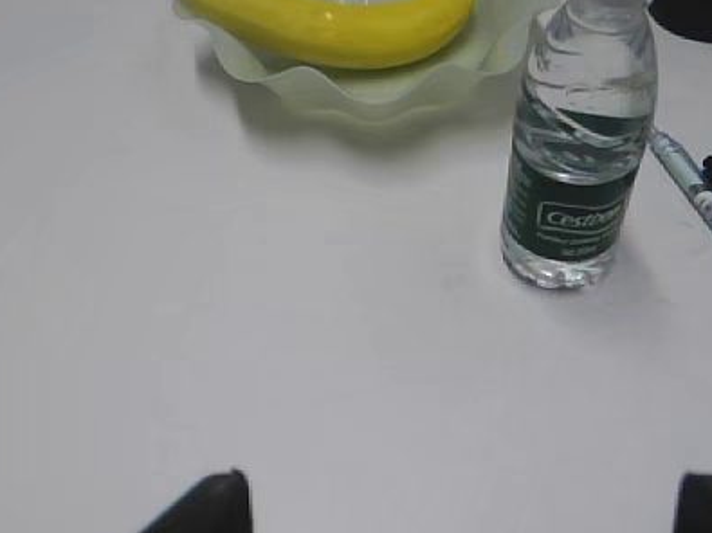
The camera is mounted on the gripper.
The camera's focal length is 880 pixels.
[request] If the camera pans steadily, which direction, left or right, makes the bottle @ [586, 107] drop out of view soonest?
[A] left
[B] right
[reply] A
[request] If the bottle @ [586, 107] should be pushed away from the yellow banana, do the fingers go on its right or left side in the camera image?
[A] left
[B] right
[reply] A
